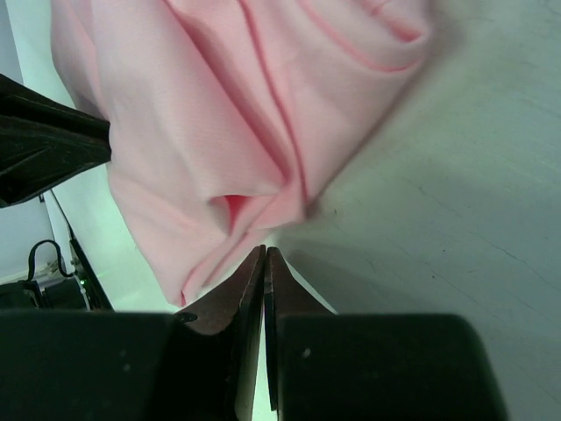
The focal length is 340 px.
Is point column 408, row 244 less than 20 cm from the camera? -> yes
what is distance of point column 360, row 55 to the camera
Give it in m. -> 0.092
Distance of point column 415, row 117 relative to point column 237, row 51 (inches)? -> 2.7
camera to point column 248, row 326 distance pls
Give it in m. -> 0.067
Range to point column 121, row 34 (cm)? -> 14.5
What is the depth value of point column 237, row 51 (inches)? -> 4.8
